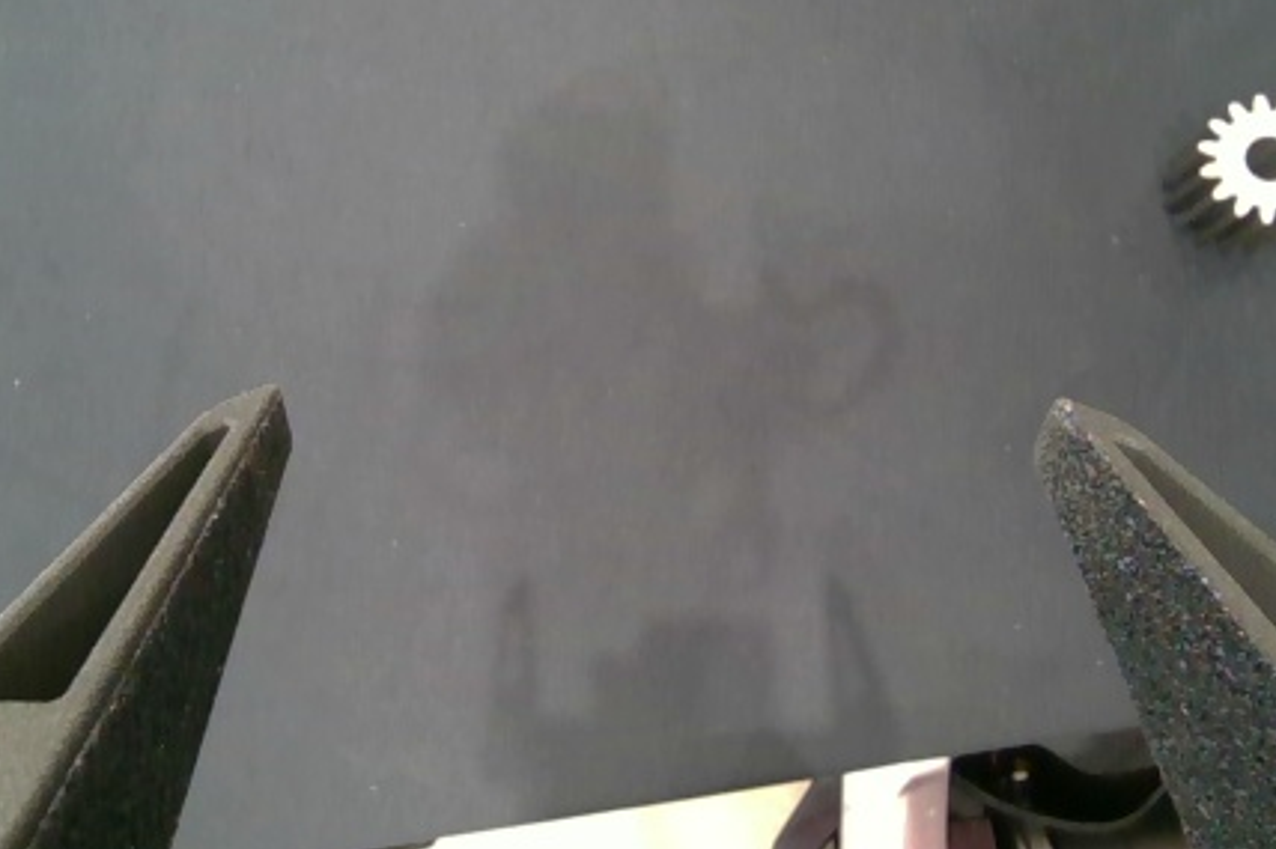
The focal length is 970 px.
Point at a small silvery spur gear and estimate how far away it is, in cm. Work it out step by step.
Position in the image: (1250, 180)
Edges: (1236, 101), (1264, 229)
Apparent size = √((1264 − 1236)² + (229 − 101)²) = 131 px
Real size ≈ 4.4 cm
Depth = focal length × real size / apparent size = 970 × 4.4 / 131 = 32.6 cm
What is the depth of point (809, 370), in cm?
33.7
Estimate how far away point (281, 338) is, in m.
0.36
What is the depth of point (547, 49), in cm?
35.9
